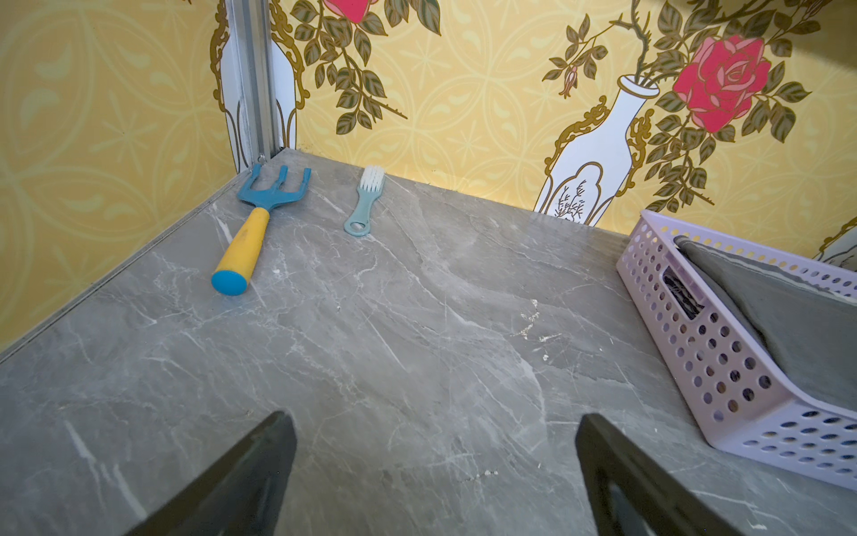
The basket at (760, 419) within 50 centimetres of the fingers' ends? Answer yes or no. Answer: Yes
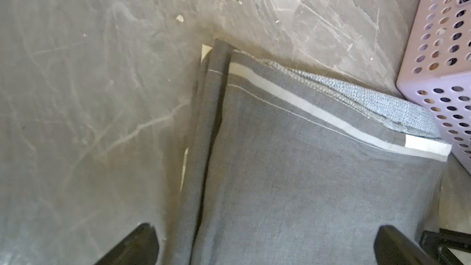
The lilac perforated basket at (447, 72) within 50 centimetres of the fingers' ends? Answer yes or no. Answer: Yes
